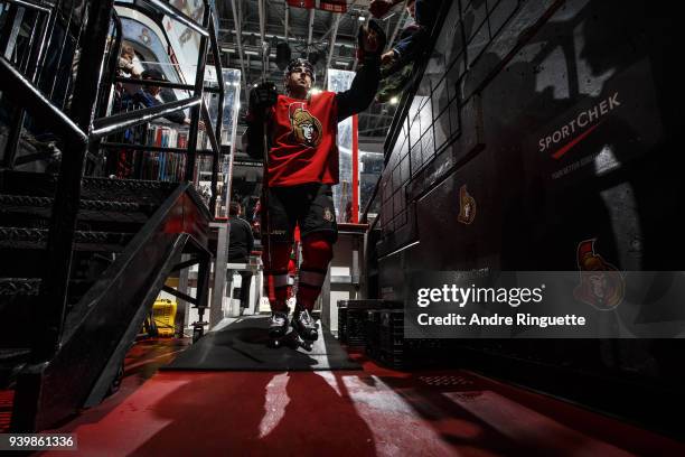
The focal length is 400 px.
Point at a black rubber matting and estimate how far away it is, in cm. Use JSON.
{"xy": [257, 354], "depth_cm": 245.7}
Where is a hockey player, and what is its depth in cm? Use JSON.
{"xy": [303, 174], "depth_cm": 276.1}
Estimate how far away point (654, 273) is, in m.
1.427
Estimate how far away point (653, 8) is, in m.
1.426
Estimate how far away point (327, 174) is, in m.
2.825
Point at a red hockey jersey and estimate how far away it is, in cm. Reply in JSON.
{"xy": [303, 140], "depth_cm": 286.1}
